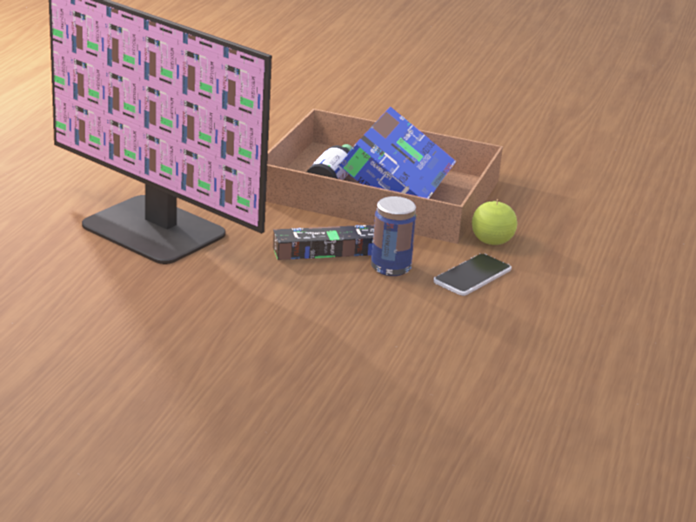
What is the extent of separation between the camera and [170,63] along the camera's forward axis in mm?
2291

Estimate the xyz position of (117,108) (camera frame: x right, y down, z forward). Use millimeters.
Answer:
(-403, -266, 2412)

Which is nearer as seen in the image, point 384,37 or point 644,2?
point 384,37

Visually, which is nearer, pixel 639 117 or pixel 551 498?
pixel 551 498

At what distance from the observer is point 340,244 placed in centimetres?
241.9

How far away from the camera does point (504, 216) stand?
2.469 metres

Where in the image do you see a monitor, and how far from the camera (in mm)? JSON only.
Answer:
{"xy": [162, 123], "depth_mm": 2354}

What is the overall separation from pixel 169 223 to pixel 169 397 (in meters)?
0.515

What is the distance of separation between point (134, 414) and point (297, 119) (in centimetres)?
113.6

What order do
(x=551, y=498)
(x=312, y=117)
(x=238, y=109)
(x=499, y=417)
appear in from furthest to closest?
1. (x=312, y=117)
2. (x=238, y=109)
3. (x=499, y=417)
4. (x=551, y=498)

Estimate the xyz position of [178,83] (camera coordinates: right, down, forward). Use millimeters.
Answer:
(-281, -294, 2296)

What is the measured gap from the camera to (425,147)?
2662mm

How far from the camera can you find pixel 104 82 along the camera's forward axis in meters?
2.408

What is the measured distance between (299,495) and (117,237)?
75.9cm

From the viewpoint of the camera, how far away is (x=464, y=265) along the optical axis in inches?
95.13

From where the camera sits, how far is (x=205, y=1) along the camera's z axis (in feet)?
11.888

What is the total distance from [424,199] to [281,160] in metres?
0.351

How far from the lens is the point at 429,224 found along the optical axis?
250.7 centimetres
